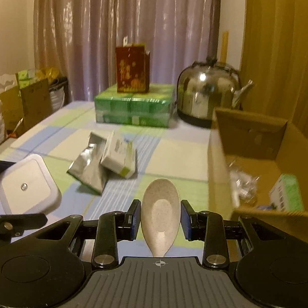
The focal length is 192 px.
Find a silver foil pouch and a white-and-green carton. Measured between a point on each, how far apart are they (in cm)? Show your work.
Silver foil pouch: at (87, 166), depth ~ 36.9 cm
White-and-green carton: at (119, 155), depth ~ 40.5 cm
Gap in the image plane ~ 6.4 cm
Depth gap = 40.5 - 36.9 = 3.6 cm
Distance = sqrt(gap in the image plane**2 + depth gap**2) = sqrt(6.4**2 + 3.6**2) = 7.3 cm
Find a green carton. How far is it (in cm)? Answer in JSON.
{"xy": [287, 196], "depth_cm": 23.5}
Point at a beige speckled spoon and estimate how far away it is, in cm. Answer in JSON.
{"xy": [159, 211], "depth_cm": 14.2}
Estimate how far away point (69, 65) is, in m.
1.49
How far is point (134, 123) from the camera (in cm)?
62.8
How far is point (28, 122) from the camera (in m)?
1.10
